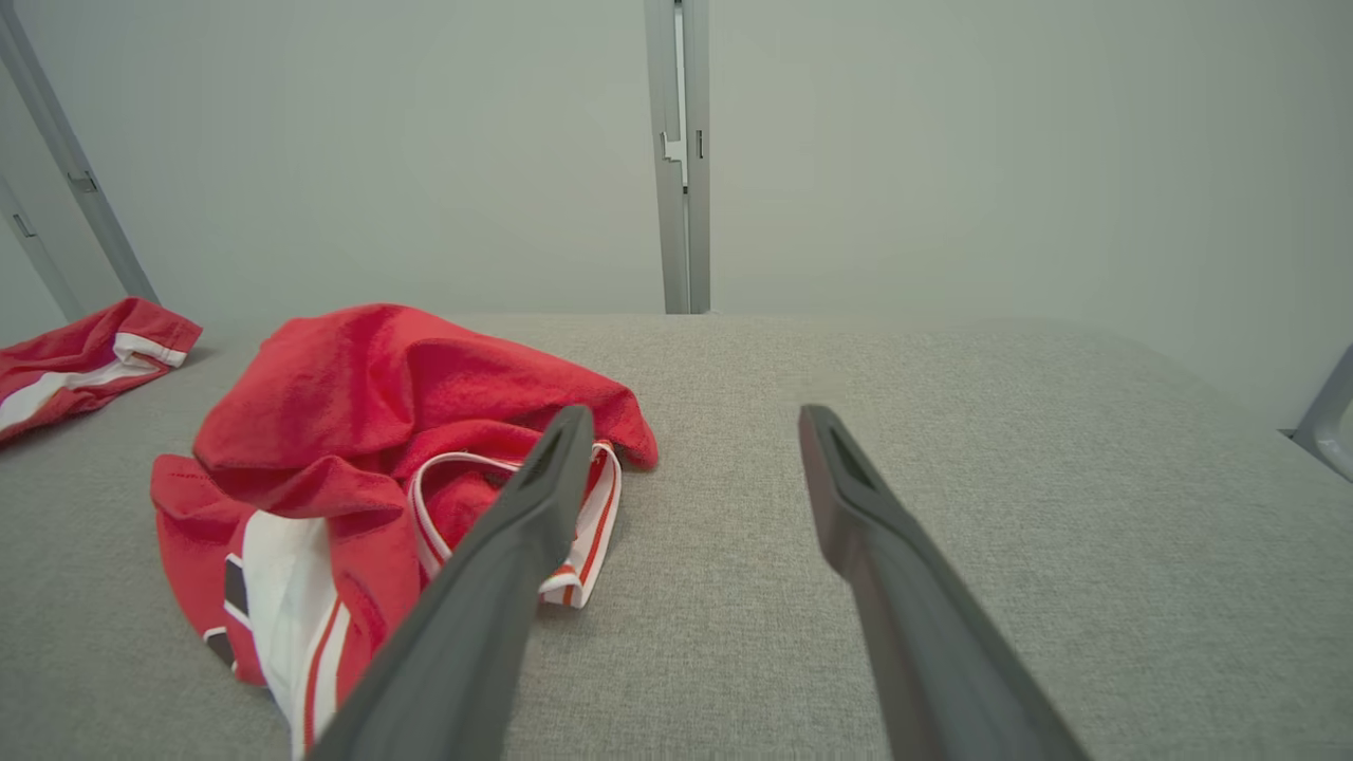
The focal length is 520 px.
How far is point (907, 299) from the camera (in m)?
0.725
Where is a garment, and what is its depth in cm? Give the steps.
Location: (383, 415)
Opposite edges: (178, 600), (601, 376)
Span in pixels = sqrt((601 - 178)^2 + (600 - 376)^2) = 479 px
Real span: about 21.2 cm
Depth = focal length * real span / span in pixels = 520 * 21.2 / 479 = 23.0 cm
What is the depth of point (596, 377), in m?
0.265
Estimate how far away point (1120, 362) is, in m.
0.401
